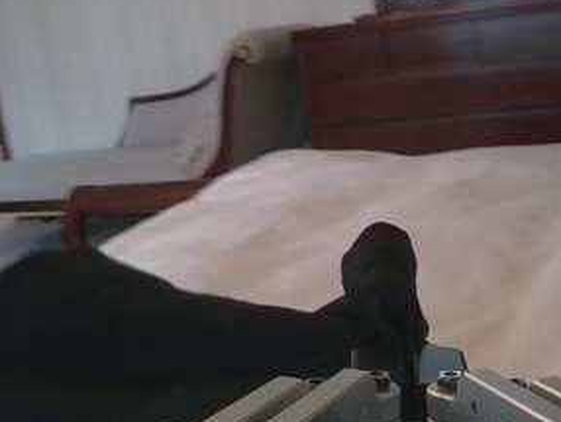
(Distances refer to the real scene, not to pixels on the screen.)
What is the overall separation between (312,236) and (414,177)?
299 mm

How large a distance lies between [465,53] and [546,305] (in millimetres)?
2316

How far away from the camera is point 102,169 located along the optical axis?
3.487 meters

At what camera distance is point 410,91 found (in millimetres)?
2938

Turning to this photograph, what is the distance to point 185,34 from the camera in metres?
3.865

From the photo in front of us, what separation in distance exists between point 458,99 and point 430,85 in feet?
0.391

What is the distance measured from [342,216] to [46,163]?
121.89 inches

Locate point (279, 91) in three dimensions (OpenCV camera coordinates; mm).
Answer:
(2, -511, 3294)

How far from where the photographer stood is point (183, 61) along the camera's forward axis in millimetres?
3911

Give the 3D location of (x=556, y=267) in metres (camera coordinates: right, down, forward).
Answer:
(0.268, 0.056, 0.725)

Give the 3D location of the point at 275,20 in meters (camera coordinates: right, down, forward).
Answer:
(-0.017, -0.900, 3.631)

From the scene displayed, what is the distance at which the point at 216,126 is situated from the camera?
10.084 feet

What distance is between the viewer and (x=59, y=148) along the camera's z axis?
4.392m

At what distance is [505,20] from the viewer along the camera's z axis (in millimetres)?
2716

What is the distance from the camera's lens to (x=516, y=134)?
9.197 ft

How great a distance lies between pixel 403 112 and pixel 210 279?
2237 millimetres

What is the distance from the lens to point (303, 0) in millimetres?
3545
